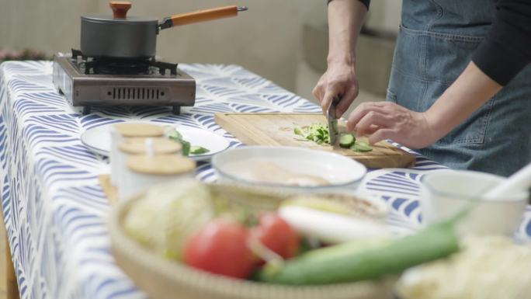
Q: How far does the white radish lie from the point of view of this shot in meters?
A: 1.29
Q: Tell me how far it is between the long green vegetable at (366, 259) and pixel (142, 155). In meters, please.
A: 0.44
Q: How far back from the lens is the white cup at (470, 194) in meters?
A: 1.54
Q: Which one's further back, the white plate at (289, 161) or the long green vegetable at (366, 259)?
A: white plate
